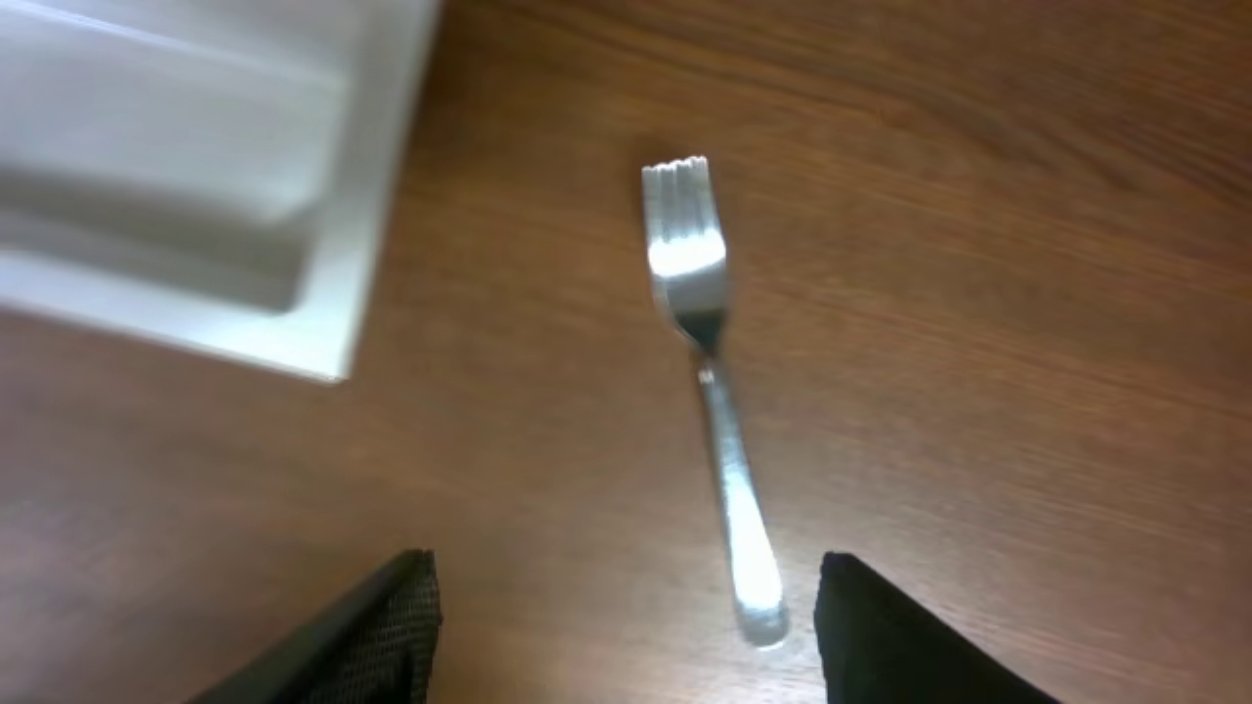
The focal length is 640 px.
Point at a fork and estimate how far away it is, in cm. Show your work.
Pixel: (679, 208)
Edge pixels: (671, 162), (752, 644)
Apparent span = sqrt((752 - 671)^2 + (644 - 162)^2) = 489 px
Physical span ≈ 19.2 cm
Distance = focal length * physical span / apparent span = 640 * 19.2 / 489 = 25.1 cm
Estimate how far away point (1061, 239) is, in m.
0.250
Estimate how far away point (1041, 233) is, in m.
0.250
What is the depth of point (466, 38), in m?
0.238
